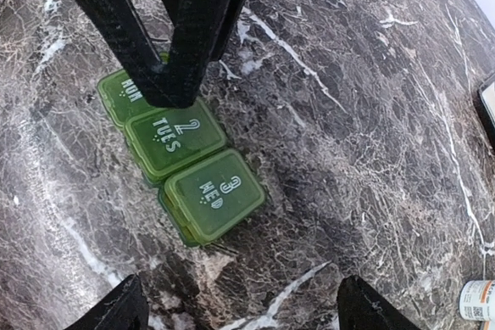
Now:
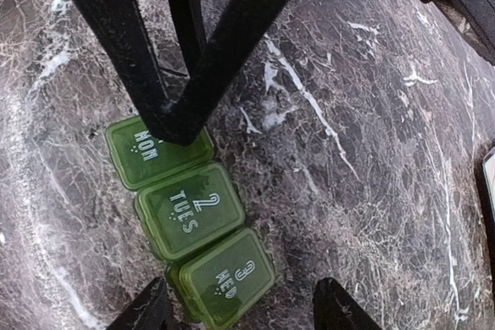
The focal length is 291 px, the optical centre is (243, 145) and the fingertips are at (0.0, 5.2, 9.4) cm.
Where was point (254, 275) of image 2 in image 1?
[240, 189]
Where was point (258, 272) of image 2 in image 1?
[246, 188]
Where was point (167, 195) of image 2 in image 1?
[150, 122]
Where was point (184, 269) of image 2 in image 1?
[169, 181]
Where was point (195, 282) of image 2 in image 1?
[179, 192]
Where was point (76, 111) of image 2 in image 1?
[74, 83]
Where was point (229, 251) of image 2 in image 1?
[212, 166]
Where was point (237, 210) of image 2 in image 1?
[219, 134]
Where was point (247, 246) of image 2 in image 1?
[231, 163]
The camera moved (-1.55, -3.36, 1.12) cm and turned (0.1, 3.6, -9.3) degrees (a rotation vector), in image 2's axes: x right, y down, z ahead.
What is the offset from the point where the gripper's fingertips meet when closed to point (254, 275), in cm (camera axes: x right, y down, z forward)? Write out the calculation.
In image 1: (240, 189)
Lens distortion: too large to triangulate
Depth ≈ 10.7 cm
Right of the camera ≈ 0.4 cm
Down from the camera ≈ 5.1 cm
From the fingertips = (right, down, depth) − fingertips = (0.4, 5.1, 10.7) − (0.0, 5.2, 9.4) = (0.4, -0.1, 1.3) cm
Between the fingers? maybe
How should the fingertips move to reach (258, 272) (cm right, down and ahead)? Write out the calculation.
In image 1: (246, 188)
Lens distortion: too large to triangulate
Depth ≈ 10.9 cm
Right of the camera ≈ 0.6 cm
Down from the camera ≈ 5.1 cm
From the fingertips = (right, down, depth) − fingertips = (0.6, 5.1, 10.9) − (0.0, 5.2, 9.4) = (0.6, -0.1, 1.5) cm
Between the fingers? maybe
